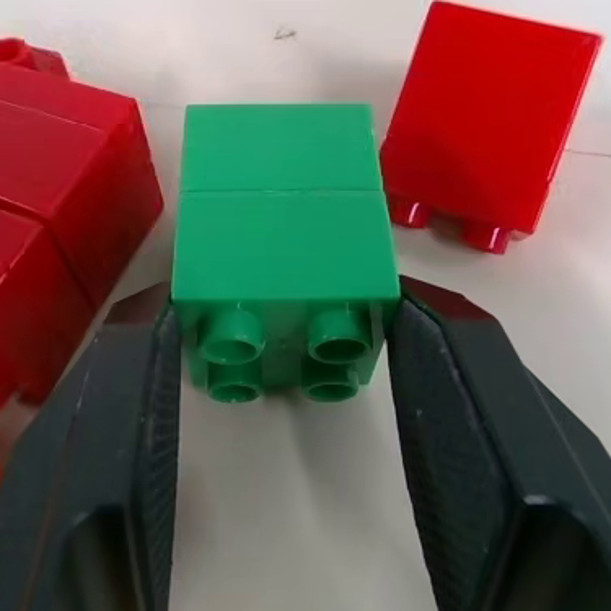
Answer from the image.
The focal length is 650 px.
<question>Could you tell me the width of the green block at 285,287? Report lengths in cm. Answer in a sentence.</question>
<answer>The green block at 285,287 is approximately 3 cm in width.</answer>
<question>Looking at this picture, how long is the green block at 285,287? Report lengths in cm. Answer in a sentence.</question>
<answer>The maximum extent of the green block at 285,287 is roughly 5 cm.</answer>
<question>What depth would a depth sensor at the camera report for the green block at 285,287? Report lengths in cm. Answer in a sentence.</question>
<answer>In this image, the depth of the green block at 285,287 is roughly 9 cm.</answer>
